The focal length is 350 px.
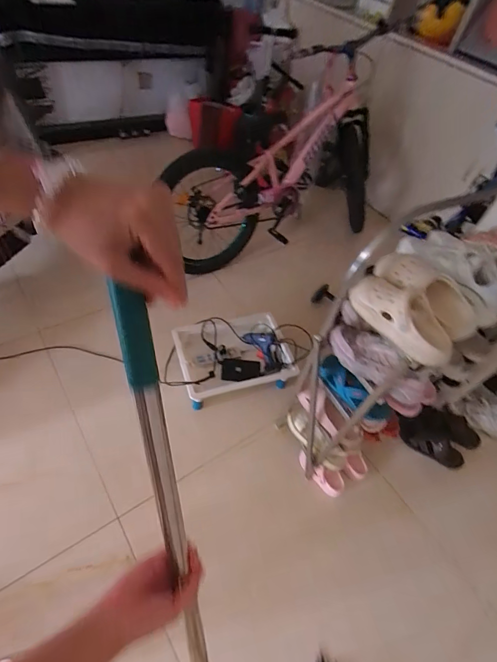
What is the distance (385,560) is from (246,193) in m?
1.393

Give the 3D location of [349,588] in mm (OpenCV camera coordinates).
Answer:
(303, 777, 1068)

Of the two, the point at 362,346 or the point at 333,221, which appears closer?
the point at 362,346

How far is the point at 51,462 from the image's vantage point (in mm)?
1118

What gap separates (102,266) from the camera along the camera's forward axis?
9.94 inches

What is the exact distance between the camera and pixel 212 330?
4.442 feet

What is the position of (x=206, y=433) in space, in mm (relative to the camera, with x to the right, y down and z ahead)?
(-145, 351, 1218)

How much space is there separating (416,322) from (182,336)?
837 mm

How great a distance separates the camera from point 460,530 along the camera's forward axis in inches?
44.15

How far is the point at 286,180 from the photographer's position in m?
1.554

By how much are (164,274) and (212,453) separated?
104.6cm

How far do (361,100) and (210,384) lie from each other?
5.318 feet

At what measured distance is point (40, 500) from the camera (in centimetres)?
103.6

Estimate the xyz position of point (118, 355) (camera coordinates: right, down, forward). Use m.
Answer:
(-0.504, 0.094, 1.373)

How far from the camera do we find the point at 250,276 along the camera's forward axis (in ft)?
5.933

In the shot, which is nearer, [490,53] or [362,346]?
[362,346]

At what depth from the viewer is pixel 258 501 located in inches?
46.16

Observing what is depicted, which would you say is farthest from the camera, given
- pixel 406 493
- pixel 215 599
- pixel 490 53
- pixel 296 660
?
pixel 490 53

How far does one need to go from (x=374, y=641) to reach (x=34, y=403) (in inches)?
50.02

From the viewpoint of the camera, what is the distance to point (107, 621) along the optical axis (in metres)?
0.339

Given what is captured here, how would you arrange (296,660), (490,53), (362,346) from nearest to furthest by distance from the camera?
1. (362,346)
2. (296,660)
3. (490,53)

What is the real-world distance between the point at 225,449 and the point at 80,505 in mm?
459

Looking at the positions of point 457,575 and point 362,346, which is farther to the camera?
point 457,575
